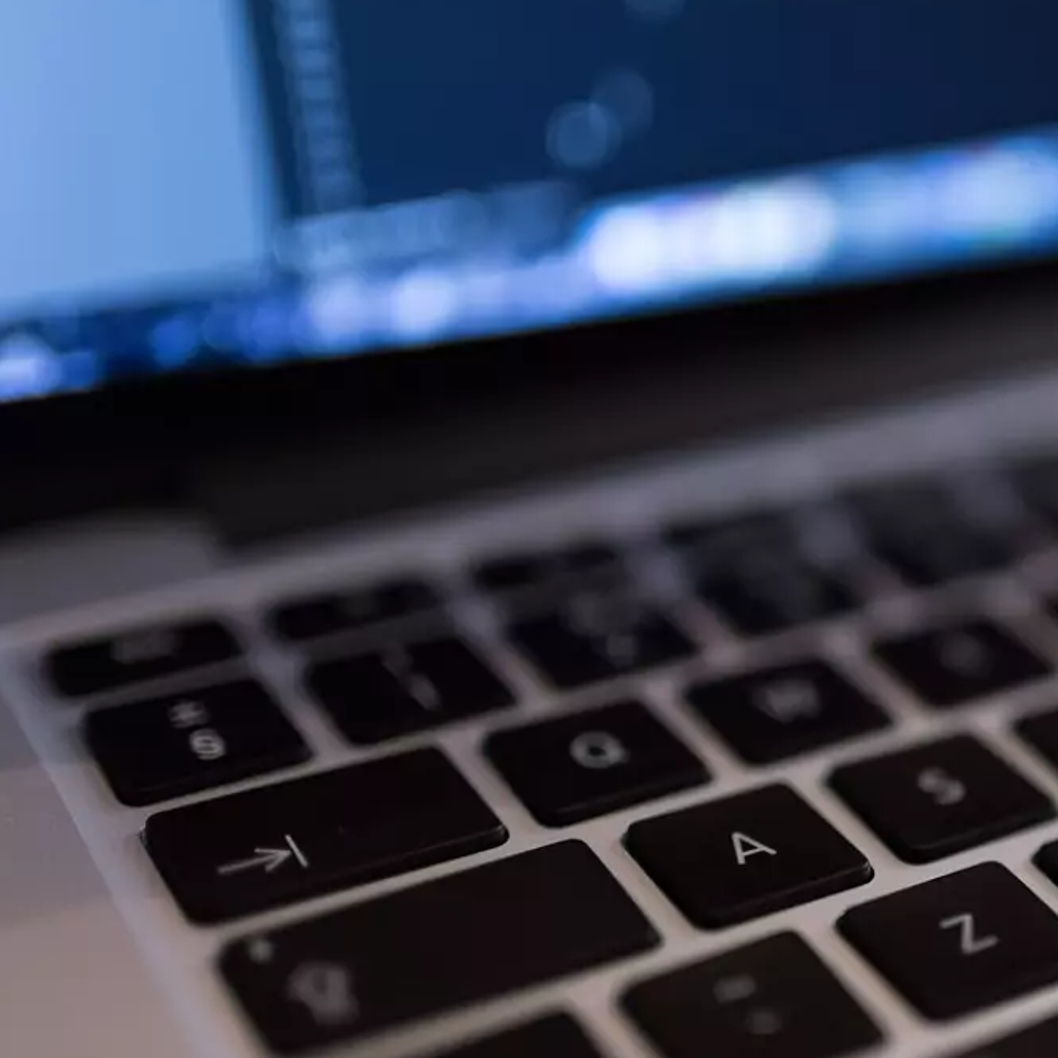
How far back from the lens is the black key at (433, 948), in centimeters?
16.7
